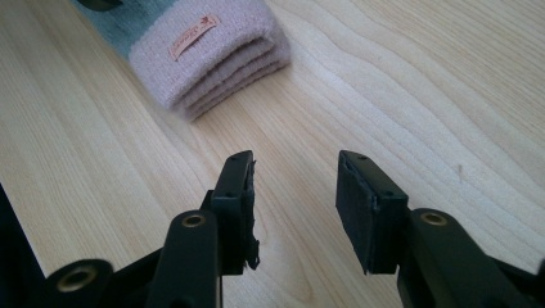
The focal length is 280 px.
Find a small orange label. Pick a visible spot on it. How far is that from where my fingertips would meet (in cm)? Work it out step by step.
Where the fingertips would meet: at (294, 170), depth ≈ 11.2 cm
Small orange label: at (208, 22), depth ≈ 14.5 cm
Forward = object depth − fingertip depth = 14.5 − 11.2 = 3.3 cm
Right of the fingertips ≈ -4.2 cm
Down from the fingertips ≈ -7.5 cm
Straight-line distance = √(forward² + right² + down²) = √(3.3² + (-4.2)² + (-7.5)²) = 9.2 cm
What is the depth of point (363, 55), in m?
0.17
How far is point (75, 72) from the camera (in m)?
0.20
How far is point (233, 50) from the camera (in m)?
0.15
